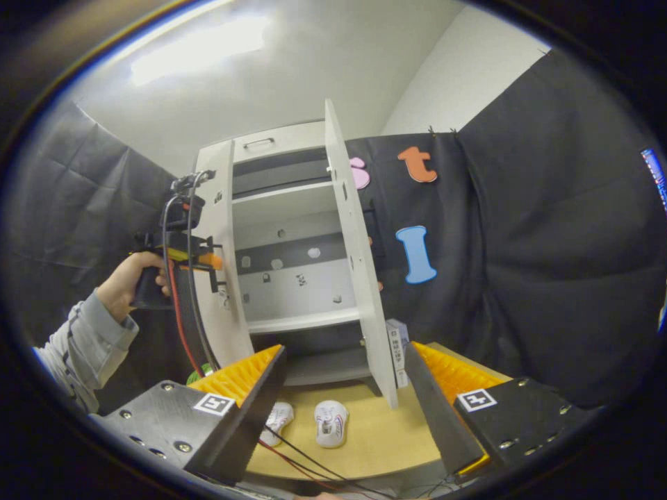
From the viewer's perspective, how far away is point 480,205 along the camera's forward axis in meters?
1.03

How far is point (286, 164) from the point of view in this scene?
77.7 cm

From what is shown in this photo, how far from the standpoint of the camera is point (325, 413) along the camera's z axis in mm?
414

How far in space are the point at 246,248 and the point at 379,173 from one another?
2.701 feet

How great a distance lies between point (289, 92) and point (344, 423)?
255.6cm

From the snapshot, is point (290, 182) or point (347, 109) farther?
point (347, 109)

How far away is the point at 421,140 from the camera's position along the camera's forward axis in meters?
1.17

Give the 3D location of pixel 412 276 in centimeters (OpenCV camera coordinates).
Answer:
(38.5, 14.8, 103.7)

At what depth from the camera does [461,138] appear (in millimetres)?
1077

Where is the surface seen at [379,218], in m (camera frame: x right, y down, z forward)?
(0.234, -0.183, 1.108)

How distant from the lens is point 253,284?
2.882 feet

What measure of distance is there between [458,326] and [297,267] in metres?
0.89

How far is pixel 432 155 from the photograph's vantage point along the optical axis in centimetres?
114.2

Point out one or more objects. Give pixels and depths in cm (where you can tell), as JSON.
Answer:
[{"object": "shoe cabinet", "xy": [294, 321], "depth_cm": 59.3}, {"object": "floor", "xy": [308, 462]}]

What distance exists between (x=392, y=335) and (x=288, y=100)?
2.35 meters

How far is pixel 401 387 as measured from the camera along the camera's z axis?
54.5 cm

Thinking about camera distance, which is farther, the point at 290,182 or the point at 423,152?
the point at 423,152
